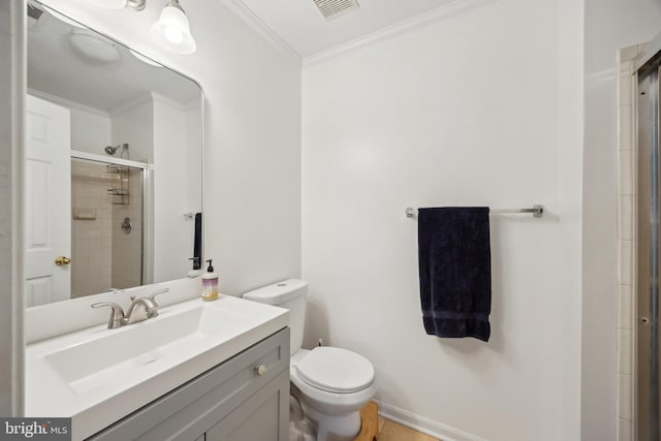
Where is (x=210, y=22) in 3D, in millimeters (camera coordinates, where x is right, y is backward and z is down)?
(-591, -1267, -975)

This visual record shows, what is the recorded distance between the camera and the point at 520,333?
1.25 m

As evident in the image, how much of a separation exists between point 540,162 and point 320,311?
4.94ft

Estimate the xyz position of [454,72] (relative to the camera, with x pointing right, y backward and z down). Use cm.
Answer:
(67, -138, -79)

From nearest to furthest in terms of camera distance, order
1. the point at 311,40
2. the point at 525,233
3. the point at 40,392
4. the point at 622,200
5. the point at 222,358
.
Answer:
the point at 40,392 → the point at 222,358 → the point at 622,200 → the point at 525,233 → the point at 311,40

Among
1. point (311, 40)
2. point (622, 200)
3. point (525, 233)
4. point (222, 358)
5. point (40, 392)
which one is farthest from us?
point (311, 40)

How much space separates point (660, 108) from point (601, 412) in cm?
113

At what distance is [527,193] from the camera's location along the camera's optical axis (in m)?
1.23

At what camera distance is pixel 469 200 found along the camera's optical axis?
1.36 m

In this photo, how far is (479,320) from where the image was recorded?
1271 mm

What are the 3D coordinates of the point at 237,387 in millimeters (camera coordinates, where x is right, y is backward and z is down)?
(-296, -817, 531)

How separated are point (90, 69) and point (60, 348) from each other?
3.06 ft

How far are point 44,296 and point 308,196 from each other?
1.34 m

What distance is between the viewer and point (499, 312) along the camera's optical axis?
1.29 meters

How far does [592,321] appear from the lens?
103cm

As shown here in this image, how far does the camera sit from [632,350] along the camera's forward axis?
939mm

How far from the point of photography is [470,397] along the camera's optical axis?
1.35 metres

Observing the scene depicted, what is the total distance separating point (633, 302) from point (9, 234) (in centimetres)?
164

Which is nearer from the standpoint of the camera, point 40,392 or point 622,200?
point 40,392

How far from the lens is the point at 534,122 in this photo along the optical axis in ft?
3.99

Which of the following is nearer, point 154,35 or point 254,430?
point 254,430

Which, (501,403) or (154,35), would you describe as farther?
(501,403)

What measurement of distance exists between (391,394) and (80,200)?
1.78 meters
